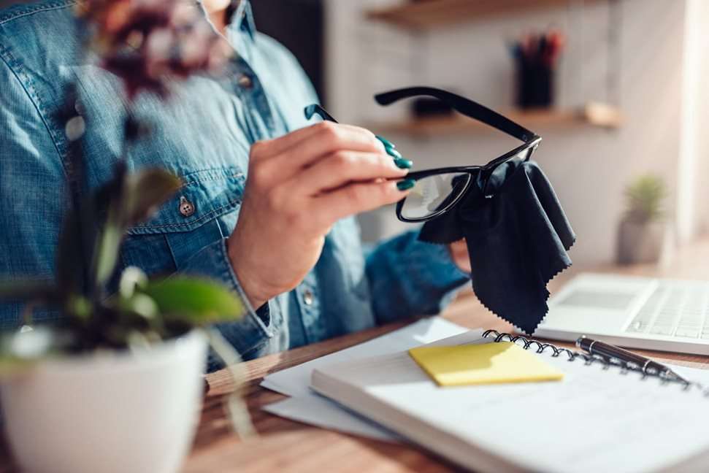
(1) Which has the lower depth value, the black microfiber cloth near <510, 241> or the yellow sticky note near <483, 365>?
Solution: The yellow sticky note is closer to the camera.
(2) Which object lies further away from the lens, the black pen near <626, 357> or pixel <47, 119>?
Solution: Pixel <47, 119> is more distant.
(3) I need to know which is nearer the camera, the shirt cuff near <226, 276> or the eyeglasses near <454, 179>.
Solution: The shirt cuff, by the look of it.
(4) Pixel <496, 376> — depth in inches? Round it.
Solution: About 19 inches.
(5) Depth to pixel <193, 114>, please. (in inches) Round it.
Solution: 27 inches or so.
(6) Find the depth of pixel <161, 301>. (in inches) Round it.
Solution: Depth: 16 inches.
